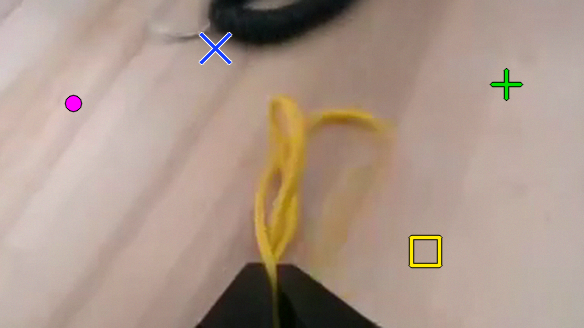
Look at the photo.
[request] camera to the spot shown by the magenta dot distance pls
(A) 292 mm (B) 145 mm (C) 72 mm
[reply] B
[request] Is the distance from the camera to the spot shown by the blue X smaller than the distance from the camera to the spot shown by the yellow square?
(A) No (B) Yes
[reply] A
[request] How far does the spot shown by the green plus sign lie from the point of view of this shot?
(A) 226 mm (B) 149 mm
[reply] B
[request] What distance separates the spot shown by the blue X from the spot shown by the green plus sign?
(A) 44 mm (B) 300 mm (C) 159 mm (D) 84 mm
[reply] D
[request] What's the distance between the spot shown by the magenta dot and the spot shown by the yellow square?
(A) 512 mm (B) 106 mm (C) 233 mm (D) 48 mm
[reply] B
